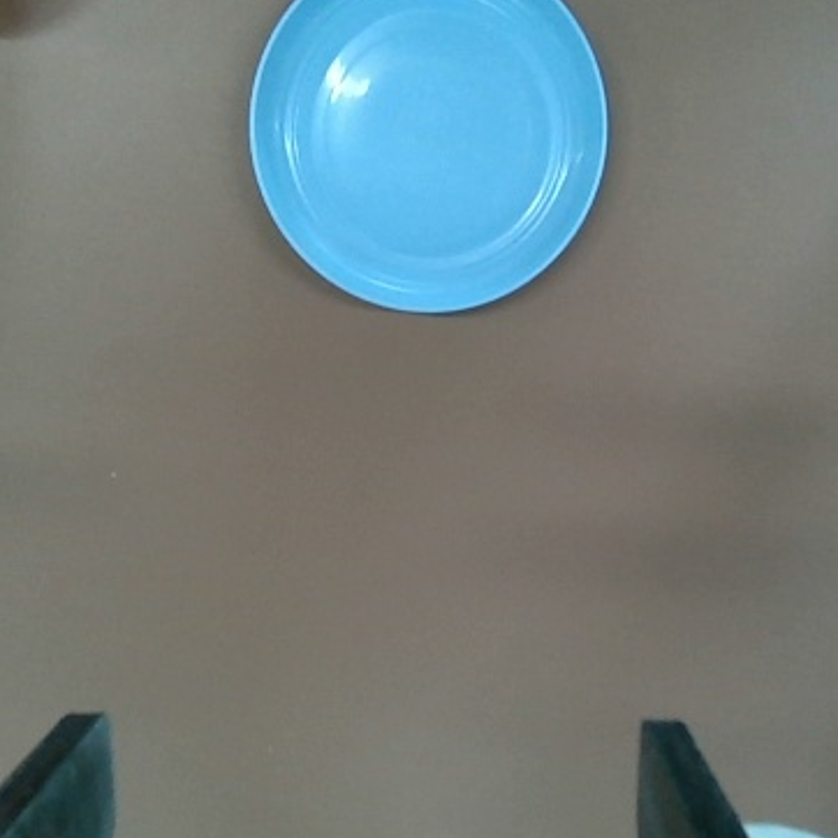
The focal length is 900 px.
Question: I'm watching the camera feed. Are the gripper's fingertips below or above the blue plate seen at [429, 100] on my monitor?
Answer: Below.

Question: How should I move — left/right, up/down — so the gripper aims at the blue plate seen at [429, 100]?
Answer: Right: 0.6cm, up: 19.8cm.

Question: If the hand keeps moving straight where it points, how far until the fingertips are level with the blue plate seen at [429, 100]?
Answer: 37.4cm.

